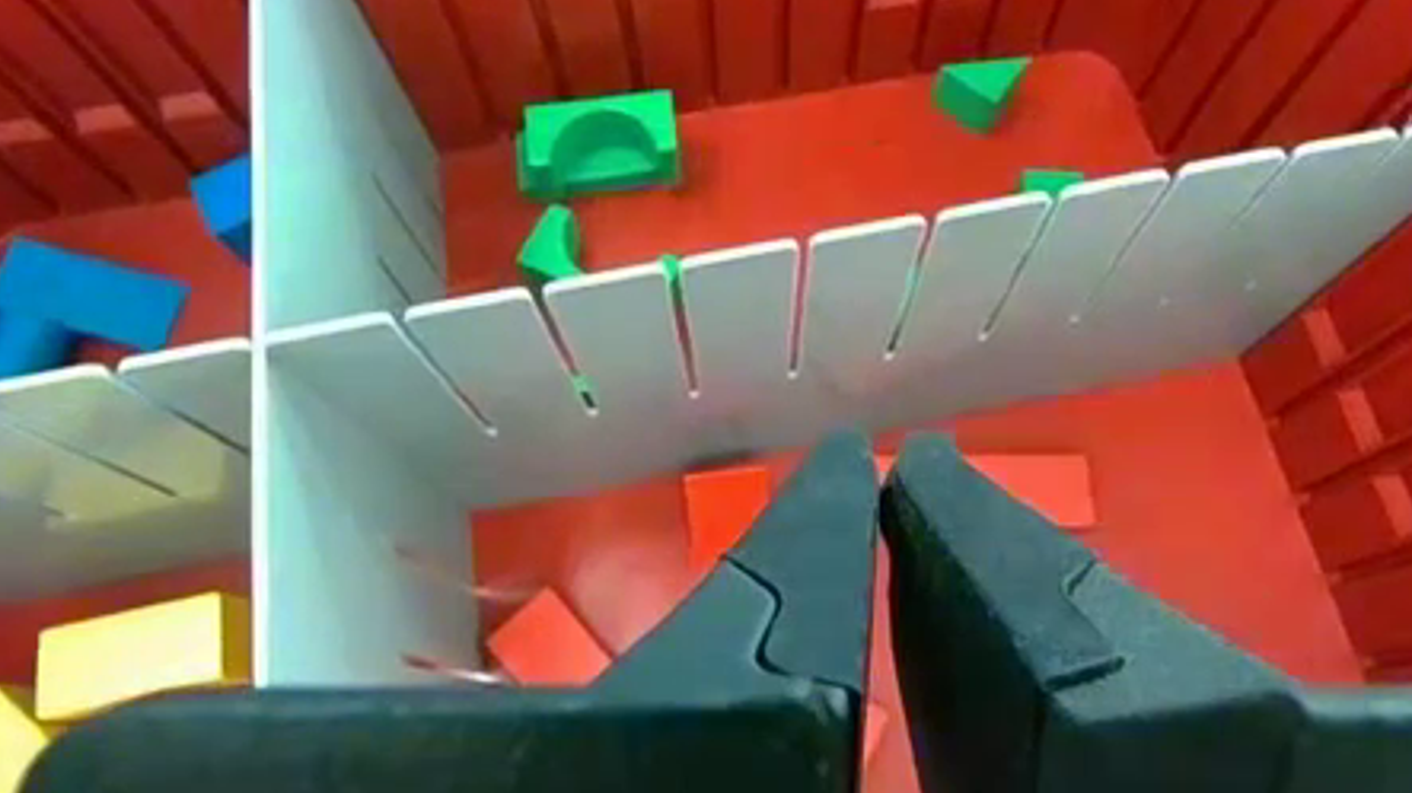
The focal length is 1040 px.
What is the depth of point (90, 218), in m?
0.346
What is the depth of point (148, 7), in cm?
27.7
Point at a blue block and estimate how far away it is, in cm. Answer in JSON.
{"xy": [113, 304], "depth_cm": 32.1}
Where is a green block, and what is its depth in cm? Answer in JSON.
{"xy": [600, 148], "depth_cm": 35.0}
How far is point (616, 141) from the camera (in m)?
0.348
